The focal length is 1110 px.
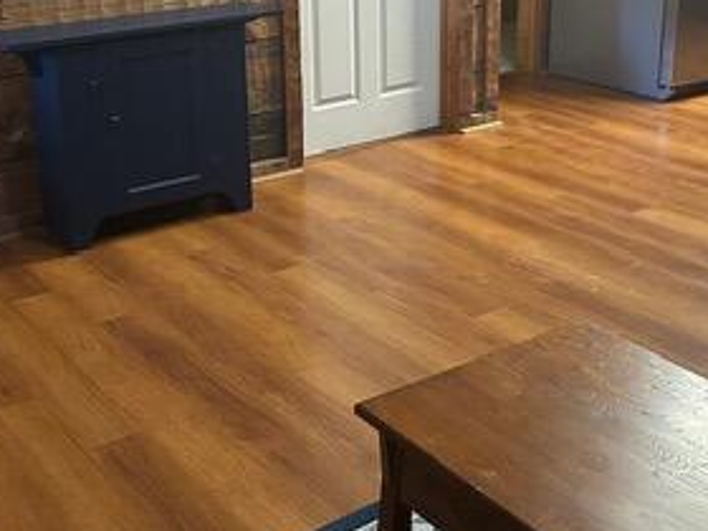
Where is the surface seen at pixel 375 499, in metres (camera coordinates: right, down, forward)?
(0.04, 0.49, 2.42)

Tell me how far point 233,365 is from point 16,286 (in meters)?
0.90

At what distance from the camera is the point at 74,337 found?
314cm

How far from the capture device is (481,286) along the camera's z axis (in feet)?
11.3

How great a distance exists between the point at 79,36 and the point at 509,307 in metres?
1.58

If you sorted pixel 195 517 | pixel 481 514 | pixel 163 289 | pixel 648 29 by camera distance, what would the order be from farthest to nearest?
1. pixel 648 29
2. pixel 163 289
3. pixel 195 517
4. pixel 481 514

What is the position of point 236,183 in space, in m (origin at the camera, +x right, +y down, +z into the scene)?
(-0.42, -0.30, 4.01)

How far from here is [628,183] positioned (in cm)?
430

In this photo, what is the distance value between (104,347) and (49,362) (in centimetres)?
15

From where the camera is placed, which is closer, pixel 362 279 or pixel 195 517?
pixel 195 517

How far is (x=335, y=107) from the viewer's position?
468 centimetres

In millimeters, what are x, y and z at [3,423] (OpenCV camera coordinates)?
(-841, 375, 2721)

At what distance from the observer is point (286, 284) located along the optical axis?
3462 mm

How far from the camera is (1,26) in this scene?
11.8ft

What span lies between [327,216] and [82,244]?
2.86 feet

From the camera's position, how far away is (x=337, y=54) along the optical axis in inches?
181

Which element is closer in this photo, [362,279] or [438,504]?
[438,504]

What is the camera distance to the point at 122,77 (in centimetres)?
360

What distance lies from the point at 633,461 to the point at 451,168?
118 inches

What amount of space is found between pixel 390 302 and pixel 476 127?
6.17ft

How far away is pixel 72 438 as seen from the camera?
2658 mm

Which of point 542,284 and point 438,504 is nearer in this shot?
point 438,504

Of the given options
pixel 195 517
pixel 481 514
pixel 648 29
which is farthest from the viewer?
pixel 648 29
